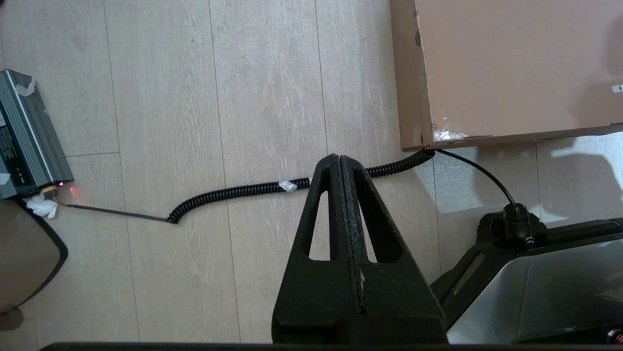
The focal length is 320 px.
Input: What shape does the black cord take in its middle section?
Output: It is wound into a tight, spring-like coil that curves gently along the floor.
Input: What distance is the spot at pixel 36,307 from the camera at? Answer in a sentence.
Output: The spot at pixel 36,307 sits about 64.0cm away.
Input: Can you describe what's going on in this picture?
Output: A black gripper points out over a pale wood-look floor, with a black cord stretching across behind it. A grey electronic device sits on the left, a brown cardboard box is at the upper right, and a black and silver piece of equipment is at the lower right.
Input: From the viewpoint of this shot, is the spot at pixel 305,117 under 25cm away?
Output: No
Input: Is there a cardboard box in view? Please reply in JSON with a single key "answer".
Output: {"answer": "yes"}
